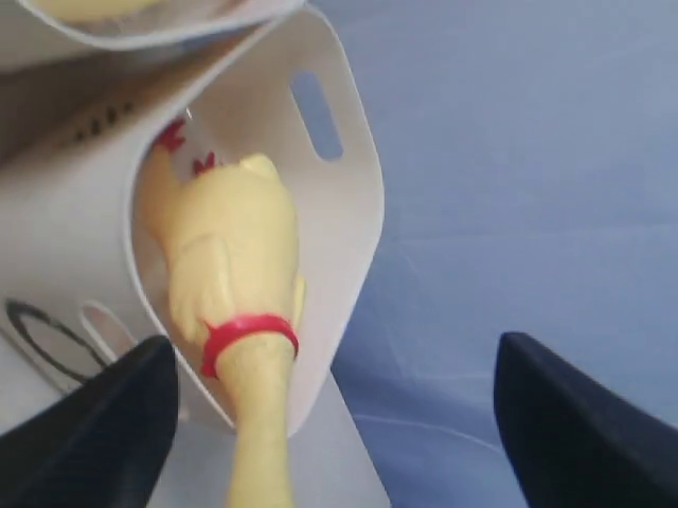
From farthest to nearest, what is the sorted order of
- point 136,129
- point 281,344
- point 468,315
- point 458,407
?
point 458,407
point 468,315
point 281,344
point 136,129

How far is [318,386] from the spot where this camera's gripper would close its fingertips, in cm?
19.1

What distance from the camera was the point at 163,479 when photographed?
1.282 feet

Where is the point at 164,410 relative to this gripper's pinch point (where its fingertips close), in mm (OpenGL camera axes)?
(-36, -6, 9)

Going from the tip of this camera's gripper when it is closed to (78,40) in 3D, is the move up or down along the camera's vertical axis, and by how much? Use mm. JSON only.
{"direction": "up", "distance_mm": 99}

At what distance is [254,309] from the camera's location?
25.2 centimetres

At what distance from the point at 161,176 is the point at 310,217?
13.8cm

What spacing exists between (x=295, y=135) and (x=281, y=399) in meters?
0.243

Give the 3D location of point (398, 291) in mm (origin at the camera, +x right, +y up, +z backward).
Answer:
(79, -78, -681)

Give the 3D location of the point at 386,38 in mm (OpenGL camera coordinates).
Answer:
(48, 196, -530)

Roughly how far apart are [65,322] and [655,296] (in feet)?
1.815

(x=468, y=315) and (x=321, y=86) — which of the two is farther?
(x=468, y=315)

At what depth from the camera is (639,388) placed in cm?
61.3

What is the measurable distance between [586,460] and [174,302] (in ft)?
0.692

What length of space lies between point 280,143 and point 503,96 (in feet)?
0.769

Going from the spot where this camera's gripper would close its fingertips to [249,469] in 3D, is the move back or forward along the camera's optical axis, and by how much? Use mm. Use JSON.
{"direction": "forward", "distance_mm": 86}

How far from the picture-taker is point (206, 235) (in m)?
0.266

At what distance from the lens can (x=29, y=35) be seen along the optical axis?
0.613 ft

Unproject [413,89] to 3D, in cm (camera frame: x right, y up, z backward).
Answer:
(7.8, 14.9, -54.3)

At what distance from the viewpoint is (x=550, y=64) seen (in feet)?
1.598

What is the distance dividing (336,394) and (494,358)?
0.210m

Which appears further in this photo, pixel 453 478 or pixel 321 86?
pixel 453 478

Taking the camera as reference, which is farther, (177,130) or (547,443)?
(177,130)

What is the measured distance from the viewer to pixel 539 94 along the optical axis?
0.503 m

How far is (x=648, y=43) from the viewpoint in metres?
0.453

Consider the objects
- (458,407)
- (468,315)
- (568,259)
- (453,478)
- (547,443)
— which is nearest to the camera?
(547,443)

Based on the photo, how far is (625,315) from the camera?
577 millimetres
